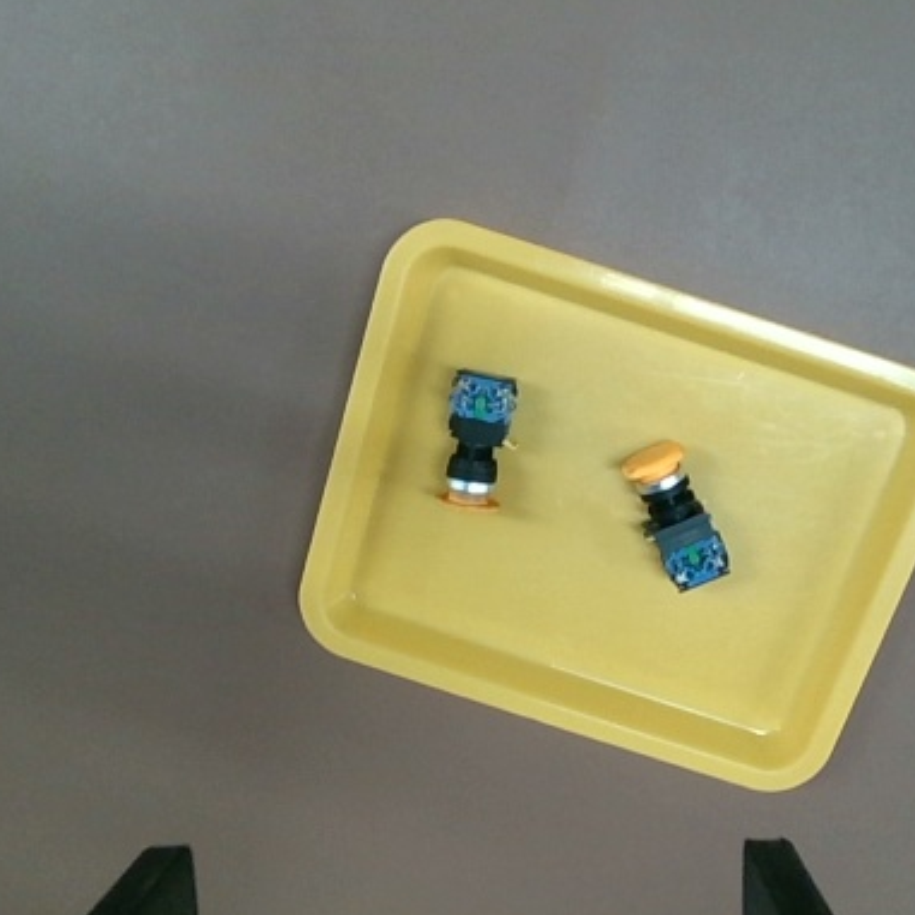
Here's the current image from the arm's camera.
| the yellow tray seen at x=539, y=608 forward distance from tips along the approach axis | 16 in |
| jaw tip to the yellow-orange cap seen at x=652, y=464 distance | 15 in |
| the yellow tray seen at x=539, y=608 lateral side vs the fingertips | Right |
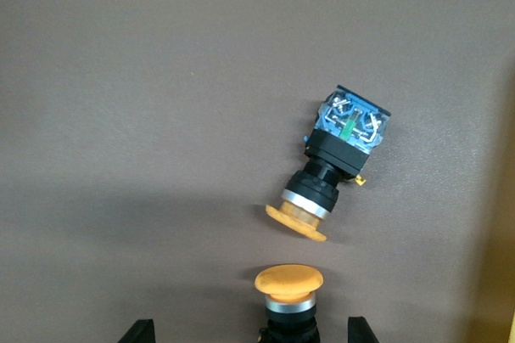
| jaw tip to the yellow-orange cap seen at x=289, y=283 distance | 1 in |
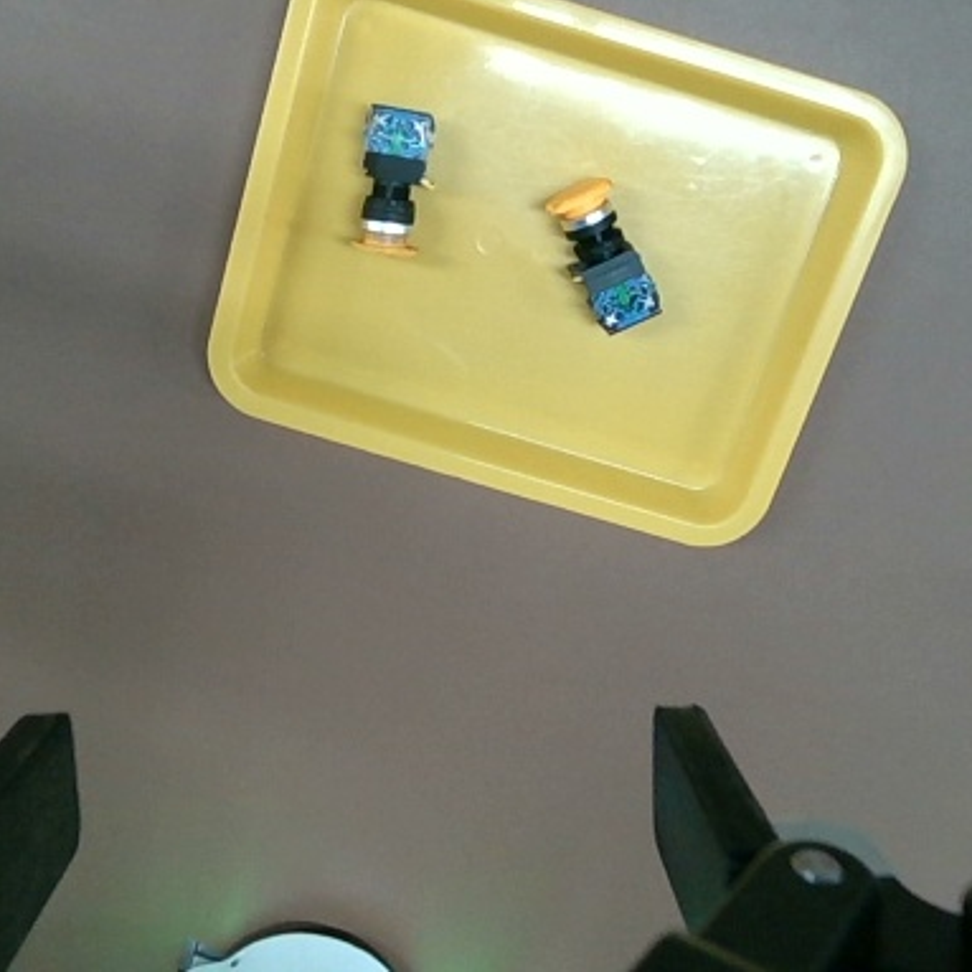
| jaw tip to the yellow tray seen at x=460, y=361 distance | 17 in |
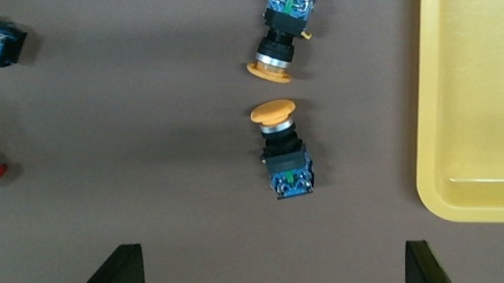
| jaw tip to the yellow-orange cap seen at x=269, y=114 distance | 8 in |
